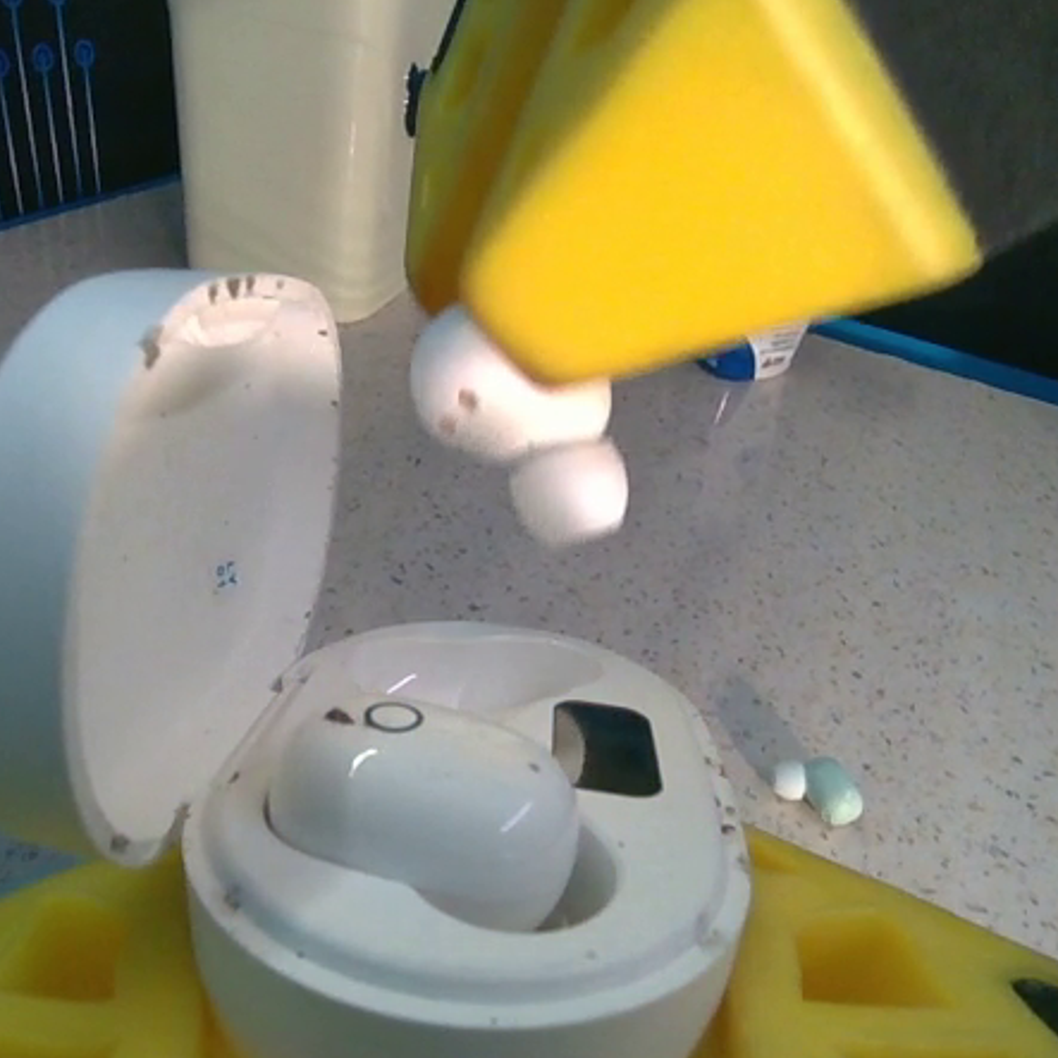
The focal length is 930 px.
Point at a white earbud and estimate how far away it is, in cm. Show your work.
Location: (435, 798)
Endpoints: (288, 741), (574, 861)
Span in the image = sqrt((574 - 288)**2 + (861 - 741)**2) = 310 px
Physical span ~ 2.0 cm
Depth = focal length * physical span / span in the image = 930 * 2.0 / 310 = 6.0 cm
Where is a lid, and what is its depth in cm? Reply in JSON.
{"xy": [197, 509], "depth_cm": 6.8}
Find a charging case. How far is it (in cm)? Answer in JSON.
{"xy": [149, 672], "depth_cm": 6.2}
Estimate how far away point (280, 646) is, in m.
0.087
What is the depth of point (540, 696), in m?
0.085
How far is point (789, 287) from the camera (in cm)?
7.7
